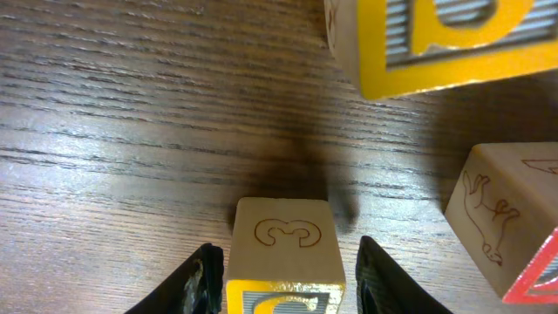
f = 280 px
I'd like the distance from the camera to the point at (x=112, y=23).
[A] 0.12 m
[B] 0.06 m
B
I'd like the distance from the camera to the point at (x=148, y=185).
[A] 0.06 m
[B] 0.09 m
B
I'd like the distance from the camera to the point at (x=417, y=119).
[A] 0.05 m
[B] 0.12 m
[C] 0.08 m
[D] 0.03 m
C
